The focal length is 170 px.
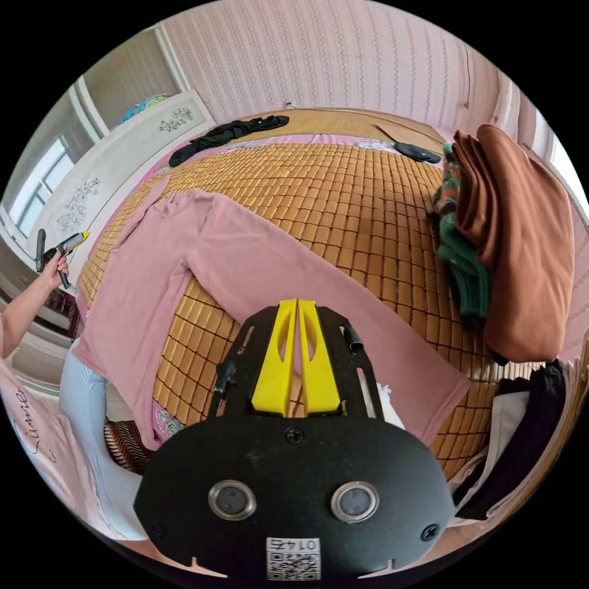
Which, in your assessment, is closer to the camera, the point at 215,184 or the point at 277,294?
the point at 277,294

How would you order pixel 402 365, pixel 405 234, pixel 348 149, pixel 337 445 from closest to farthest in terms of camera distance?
pixel 337 445 < pixel 402 365 < pixel 405 234 < pixel 348 149

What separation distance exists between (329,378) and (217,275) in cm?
26.6

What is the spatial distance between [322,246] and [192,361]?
27.6 cm

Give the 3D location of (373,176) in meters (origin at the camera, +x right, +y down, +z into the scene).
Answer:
(0.194, -0.309, 0.338)

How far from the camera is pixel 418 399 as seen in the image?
0.16m

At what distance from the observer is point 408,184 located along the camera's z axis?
310 mm

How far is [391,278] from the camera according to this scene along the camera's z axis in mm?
231

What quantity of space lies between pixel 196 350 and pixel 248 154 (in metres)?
0.67

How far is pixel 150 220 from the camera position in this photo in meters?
0.41

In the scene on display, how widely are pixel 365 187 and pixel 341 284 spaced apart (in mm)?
263

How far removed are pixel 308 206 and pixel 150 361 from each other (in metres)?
0.42

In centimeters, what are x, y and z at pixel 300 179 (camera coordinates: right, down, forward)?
(1.2, -29.2, 35.7)

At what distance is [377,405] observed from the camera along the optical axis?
0.183ft

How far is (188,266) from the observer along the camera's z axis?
295 millimetres

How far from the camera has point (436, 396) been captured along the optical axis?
15.5 centimetres

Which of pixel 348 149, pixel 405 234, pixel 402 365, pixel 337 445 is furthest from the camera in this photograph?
pixel 348 149

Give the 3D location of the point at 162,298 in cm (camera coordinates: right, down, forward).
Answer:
(-26.2, -0.4, 28.2)

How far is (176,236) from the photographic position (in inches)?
13.56

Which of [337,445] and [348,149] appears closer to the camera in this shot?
[337,445]

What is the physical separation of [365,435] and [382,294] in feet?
0.70

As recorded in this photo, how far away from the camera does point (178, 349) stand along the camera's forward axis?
244mm

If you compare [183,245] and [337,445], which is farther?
[183,245]
